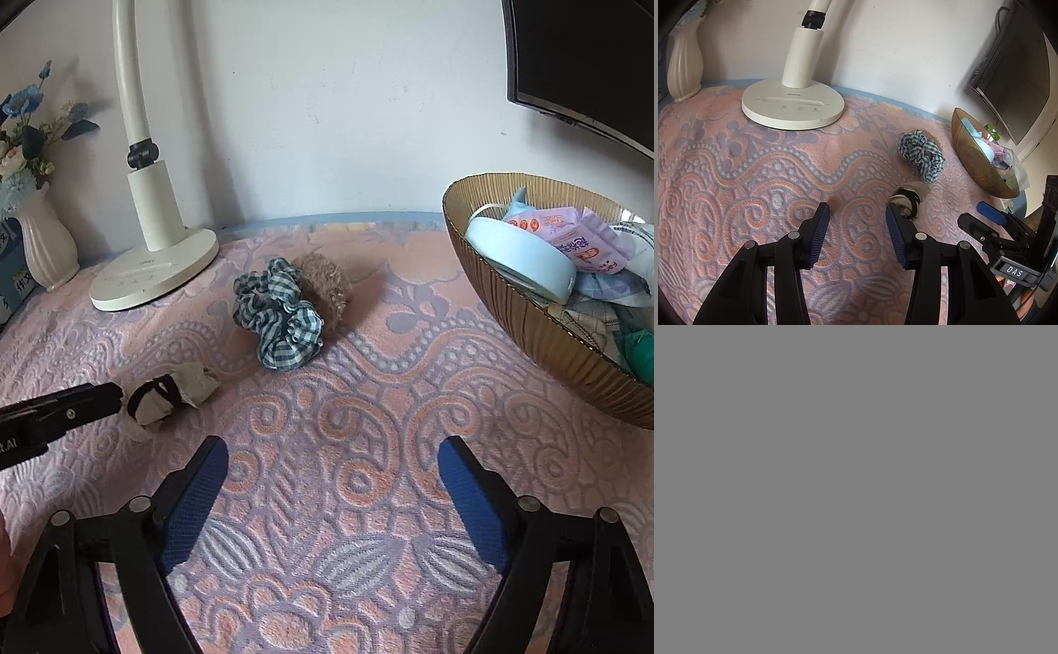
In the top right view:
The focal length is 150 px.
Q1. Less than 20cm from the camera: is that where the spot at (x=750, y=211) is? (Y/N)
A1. Y

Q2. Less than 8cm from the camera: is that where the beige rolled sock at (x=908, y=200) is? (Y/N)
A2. N

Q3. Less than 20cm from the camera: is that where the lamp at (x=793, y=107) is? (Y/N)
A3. Y

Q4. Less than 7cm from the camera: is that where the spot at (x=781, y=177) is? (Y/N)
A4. N

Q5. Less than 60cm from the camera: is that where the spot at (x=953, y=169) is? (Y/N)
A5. Y

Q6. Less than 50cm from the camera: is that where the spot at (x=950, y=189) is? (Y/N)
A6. Y

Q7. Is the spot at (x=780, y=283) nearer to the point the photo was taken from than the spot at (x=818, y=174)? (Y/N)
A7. Y

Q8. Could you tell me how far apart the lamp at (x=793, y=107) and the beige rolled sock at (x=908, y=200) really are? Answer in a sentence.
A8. Taking depth into account, the lamp at (x=793, y=107) and the beige rolled sock at (x=908, y=200) are 16.6cm apart.

